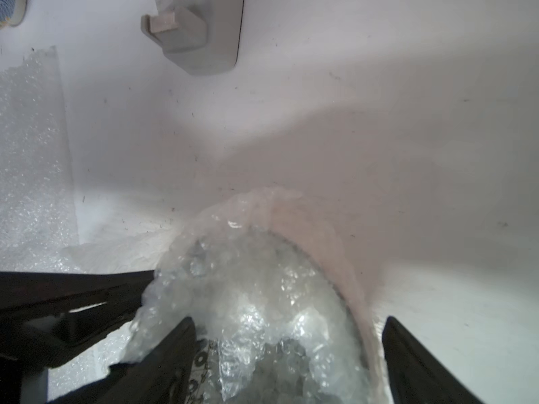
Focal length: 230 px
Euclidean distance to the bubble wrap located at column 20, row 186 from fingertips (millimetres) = 414
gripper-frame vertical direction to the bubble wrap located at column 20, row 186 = down
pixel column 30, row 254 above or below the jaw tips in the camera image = above
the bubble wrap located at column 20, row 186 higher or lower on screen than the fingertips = higher
